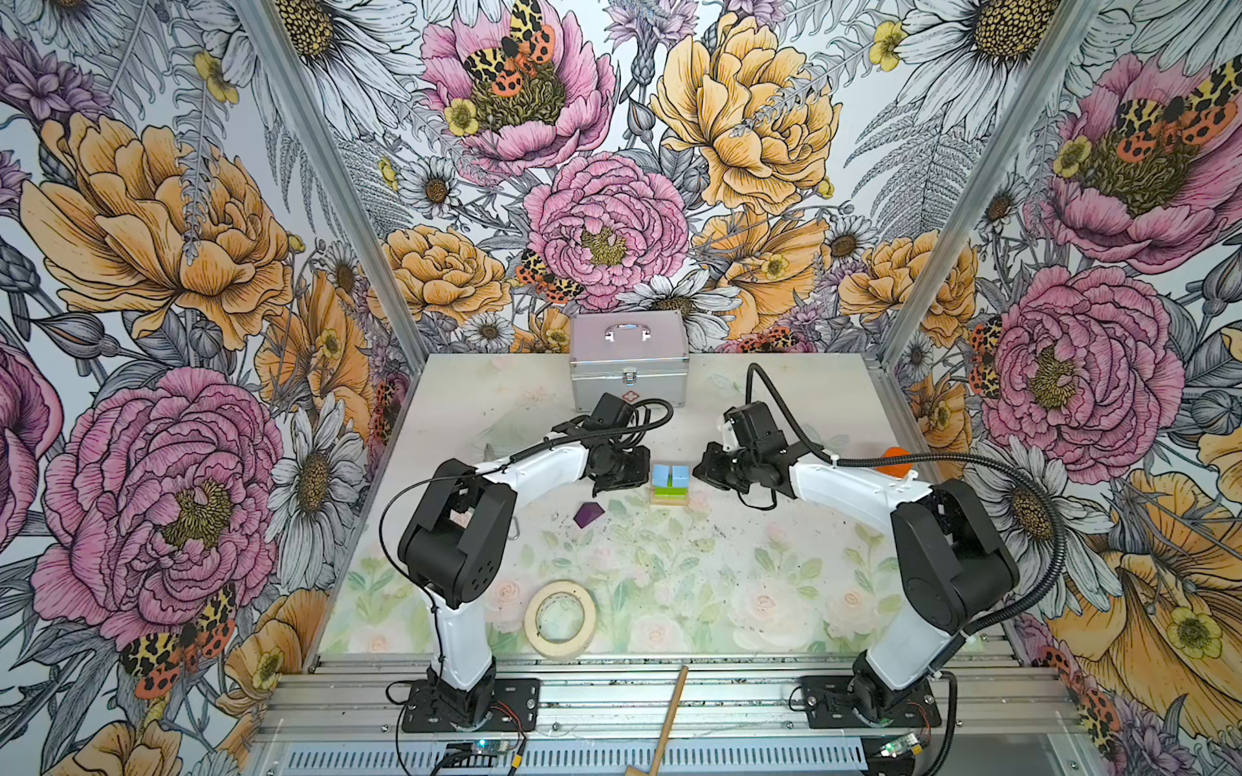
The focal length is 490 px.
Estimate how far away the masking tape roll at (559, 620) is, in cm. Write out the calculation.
Endpoints: (533, 593), (585, 646)
Real span ~ 12.0 cm
Span in the image = sqrt((585 - 533)**2 + (646 - 593)**2) = 74 px
Depth = focal length * real span / span in the image = 490 * 12.0 / 74 = 79.5 cm
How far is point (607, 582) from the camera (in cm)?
87.7
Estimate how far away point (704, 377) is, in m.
1.204
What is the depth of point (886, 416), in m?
1.125
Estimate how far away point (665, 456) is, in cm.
105.5
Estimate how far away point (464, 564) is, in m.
0.494
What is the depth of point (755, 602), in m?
0.856
